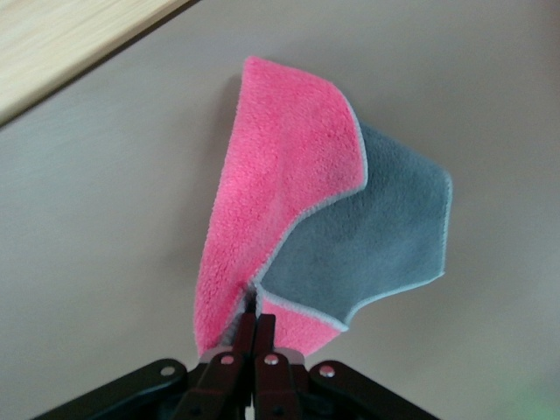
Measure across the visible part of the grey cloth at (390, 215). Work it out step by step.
Actual span ≈ 13.5 cm
Edge pixels: (326, 315), (427, 159)
Span in pixels = √((427 - 326)² + (315 - 159)²) = 186 px
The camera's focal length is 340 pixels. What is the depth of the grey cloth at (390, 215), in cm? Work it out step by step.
Distance = focal length · actual span / span in pixels = 340 · 13.5 / 186 = 24.7 cm
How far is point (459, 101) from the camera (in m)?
0.245
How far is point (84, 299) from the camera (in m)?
0.230
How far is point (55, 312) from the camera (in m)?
0.228
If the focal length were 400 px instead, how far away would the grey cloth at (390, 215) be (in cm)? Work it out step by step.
Distance = focal length · actual span / span in pixels = 400 · 13.5 / 186 = 29.0 cm
